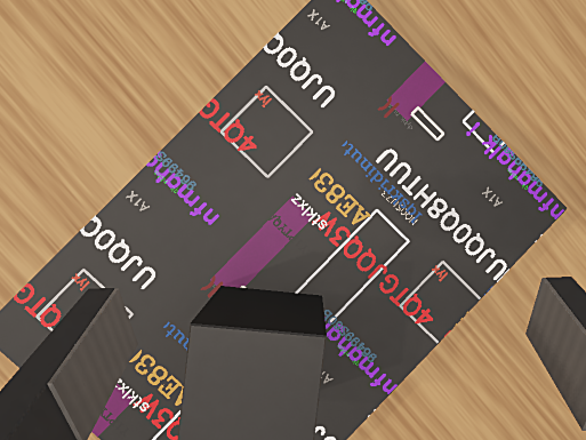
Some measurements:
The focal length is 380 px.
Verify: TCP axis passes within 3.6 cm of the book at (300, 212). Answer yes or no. yes
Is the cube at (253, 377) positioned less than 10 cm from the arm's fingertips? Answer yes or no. yes
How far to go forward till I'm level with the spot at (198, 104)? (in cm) roughly 12.8 cm
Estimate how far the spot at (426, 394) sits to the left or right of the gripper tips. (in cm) 5.3 cm to the right
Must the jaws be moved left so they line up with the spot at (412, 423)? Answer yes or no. no
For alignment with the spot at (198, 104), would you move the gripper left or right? left
